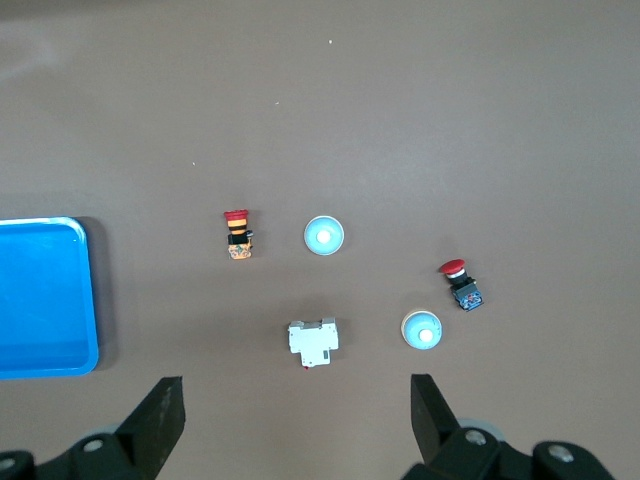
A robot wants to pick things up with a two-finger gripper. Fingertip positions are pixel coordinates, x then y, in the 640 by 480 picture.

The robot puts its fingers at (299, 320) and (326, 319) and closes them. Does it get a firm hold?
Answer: No

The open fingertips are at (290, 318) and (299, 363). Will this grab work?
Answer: Yes

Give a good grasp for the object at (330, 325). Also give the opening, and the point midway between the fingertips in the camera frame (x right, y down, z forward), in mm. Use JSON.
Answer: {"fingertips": [[286, 327], [338, 317]], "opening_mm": 89, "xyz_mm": [-16, 133, 641]}

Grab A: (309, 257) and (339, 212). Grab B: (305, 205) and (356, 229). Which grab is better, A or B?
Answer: A

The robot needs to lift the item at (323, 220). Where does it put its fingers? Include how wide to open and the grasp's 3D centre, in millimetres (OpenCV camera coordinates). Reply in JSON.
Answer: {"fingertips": [[300, 227], [348, 242]], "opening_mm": 81, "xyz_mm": [4, -11, 627]}

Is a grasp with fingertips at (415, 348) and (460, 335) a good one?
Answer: No

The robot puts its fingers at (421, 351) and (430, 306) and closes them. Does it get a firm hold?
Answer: Yes

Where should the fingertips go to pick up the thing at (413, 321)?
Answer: [[400, 341], [440, 313]]

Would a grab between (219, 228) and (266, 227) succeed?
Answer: Yes

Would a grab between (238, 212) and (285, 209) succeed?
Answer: No

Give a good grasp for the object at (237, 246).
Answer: [[224, 235], [259, 232]]

